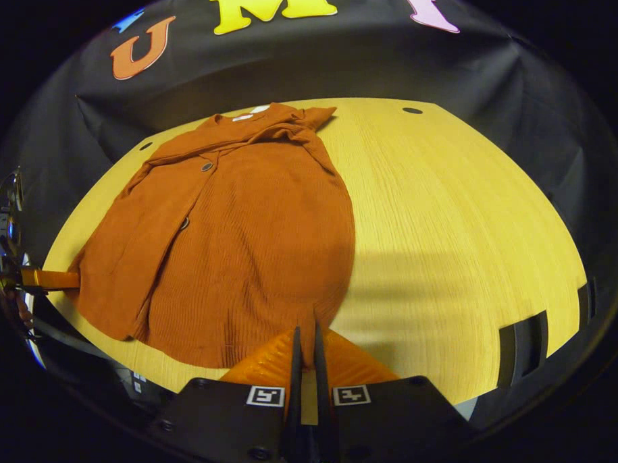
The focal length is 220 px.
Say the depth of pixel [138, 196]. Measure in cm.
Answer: Pixel [138, 196] is at a depth of 29.8 centimeters.
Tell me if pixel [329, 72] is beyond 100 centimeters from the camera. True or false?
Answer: false
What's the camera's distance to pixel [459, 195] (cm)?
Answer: Pixel [459, 195] sits 22.4 centimeters from the camera.
